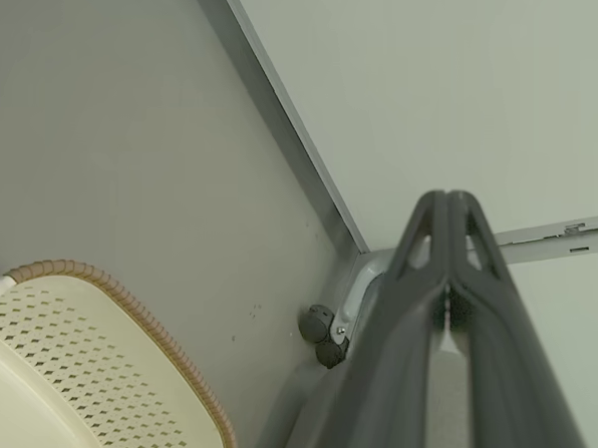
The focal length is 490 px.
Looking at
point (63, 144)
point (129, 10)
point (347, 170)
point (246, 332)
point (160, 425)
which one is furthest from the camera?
point (347, 170)

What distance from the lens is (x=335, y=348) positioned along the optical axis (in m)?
0.890

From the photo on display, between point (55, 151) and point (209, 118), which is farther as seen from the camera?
point (209, 118)

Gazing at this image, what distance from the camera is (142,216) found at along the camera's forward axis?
67.3 cm

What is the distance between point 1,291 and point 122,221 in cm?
28.7

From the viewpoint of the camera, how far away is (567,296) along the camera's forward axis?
0.891 meters

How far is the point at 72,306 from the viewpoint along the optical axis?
18.16 inches

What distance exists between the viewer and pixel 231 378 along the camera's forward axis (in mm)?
752

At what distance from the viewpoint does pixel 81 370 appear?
1.715ft

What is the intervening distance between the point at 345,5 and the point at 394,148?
0.814 feet

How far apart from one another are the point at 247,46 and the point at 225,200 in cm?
29.7

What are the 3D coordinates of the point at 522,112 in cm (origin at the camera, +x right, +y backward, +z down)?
(34.2, -69.9, -17.3)

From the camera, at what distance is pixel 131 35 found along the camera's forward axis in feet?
2.283

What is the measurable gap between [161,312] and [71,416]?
6.04 inches

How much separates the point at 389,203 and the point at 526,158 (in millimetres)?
267

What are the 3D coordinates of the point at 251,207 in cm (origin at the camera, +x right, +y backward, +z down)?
(-7.2, -84.6, -2.8)

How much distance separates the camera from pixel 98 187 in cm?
63.1

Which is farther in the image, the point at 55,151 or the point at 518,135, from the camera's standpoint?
the point at 518,135

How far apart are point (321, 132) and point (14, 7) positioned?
1.450 feet

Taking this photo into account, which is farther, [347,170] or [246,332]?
[347,170]

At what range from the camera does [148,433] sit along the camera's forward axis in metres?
0.549

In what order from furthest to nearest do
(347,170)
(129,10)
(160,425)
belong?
(347,170) > (129,10) > (160,425)

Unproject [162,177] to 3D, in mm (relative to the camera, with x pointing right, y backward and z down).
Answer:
(-173, -707, -63)
